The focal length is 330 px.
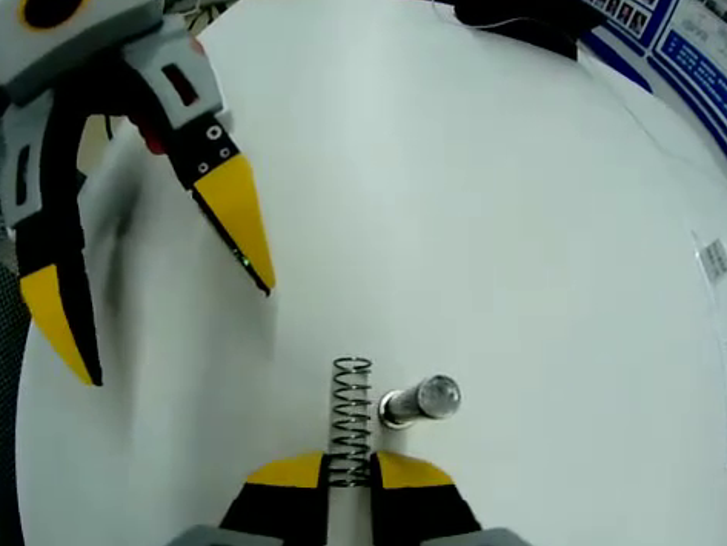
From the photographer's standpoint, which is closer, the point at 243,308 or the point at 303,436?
the point at 303,436

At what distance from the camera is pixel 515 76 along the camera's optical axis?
0.937ft

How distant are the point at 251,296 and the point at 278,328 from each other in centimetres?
2.1

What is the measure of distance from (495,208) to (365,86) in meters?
0.14

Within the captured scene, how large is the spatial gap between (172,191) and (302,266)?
10.0 cm

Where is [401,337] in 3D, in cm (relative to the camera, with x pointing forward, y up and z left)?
(14.0, -2.8, -1.7)

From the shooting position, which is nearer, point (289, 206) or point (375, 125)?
point (289, 206)

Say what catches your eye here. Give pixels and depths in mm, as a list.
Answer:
- spring [349, 417]: 121 mm
- pin [420, 402]: 74 mm

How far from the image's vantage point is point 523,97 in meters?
0.26

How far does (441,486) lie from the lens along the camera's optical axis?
0.07 meters

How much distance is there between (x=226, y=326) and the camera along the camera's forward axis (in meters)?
0.14

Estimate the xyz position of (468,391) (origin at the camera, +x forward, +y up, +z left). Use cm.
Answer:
(13.1, -5.1, -4.7)

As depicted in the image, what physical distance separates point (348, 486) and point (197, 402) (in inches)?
2.85

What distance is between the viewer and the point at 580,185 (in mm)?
207

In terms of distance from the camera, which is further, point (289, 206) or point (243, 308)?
point (289, 206)

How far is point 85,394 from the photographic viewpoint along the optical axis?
0.361 ft

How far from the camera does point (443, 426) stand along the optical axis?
12.3 centimetres

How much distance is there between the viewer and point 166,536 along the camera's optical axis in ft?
0.28
